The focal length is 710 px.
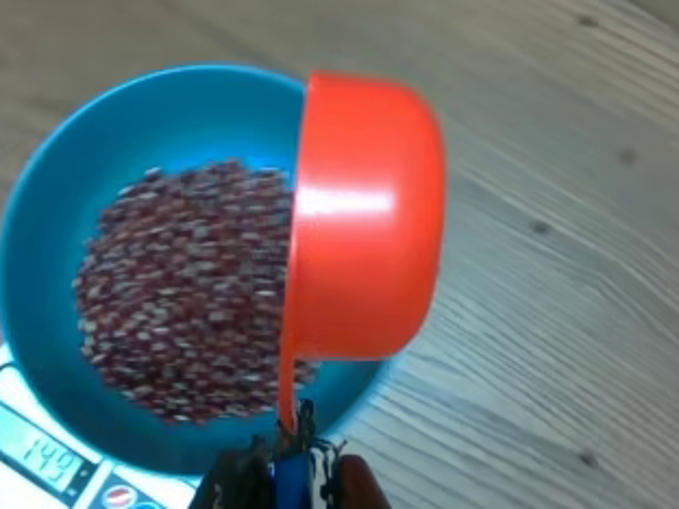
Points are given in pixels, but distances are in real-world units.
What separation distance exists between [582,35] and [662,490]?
10.32 inches

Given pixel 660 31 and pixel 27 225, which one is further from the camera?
pixel 660 31

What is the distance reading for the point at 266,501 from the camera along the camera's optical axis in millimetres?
78

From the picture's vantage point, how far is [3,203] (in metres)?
0.377

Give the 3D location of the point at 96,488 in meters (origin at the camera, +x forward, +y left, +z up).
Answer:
(0.336, 0.116, -0.112)

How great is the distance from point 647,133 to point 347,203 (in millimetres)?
347

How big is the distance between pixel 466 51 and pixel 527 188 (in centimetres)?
9.0

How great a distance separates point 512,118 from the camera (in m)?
0.414

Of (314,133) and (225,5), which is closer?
(314,133)

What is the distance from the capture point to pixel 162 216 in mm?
332

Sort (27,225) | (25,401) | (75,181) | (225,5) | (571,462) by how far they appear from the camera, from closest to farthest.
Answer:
(27,225)
(75,181)
(25,401)
(571,462)
(225,5)

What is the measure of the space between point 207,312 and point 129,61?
0.562 ft

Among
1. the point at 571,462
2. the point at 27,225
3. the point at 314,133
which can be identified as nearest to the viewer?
the point at 314,133

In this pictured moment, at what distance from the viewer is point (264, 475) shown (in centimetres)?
8.1

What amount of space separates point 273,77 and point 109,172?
92 mm

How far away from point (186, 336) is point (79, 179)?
85mm

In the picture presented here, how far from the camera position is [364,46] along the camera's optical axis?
0.415 meters

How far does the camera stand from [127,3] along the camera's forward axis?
0.408 metres

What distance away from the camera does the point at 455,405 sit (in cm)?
37.7

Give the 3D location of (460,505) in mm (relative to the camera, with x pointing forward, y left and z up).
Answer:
(367, -61, -128)

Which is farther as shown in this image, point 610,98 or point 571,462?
point 610,98

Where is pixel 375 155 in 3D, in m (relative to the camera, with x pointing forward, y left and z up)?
(0.133, -0.007, 0.019)

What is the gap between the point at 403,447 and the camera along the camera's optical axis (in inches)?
14.58
